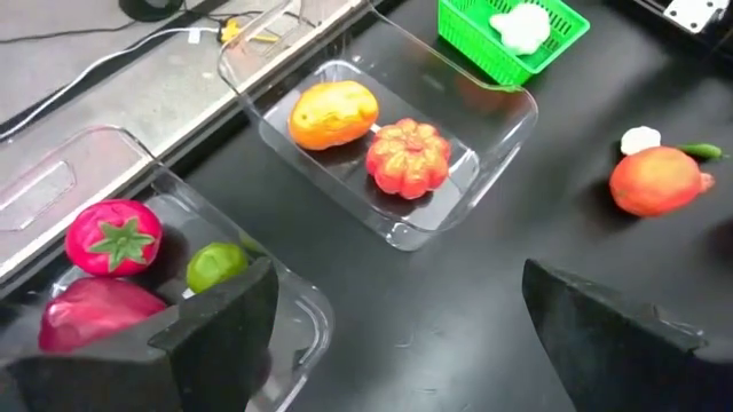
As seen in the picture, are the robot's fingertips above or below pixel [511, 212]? The robot's fingertips appear below pixel [511, 212] in the picture.
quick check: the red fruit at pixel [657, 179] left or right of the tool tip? That's right.
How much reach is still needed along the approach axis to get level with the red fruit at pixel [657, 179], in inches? About 9.9 inches.
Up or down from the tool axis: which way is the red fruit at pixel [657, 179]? Move the gripper down.
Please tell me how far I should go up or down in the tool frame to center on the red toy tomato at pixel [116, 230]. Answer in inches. It's 2.5 inches down in the gripper's frame.
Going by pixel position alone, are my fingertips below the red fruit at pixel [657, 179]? Yes.
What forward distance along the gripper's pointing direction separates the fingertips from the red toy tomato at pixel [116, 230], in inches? That'd be 7.1 inches.
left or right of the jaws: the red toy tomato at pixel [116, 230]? Left, judging by the image.
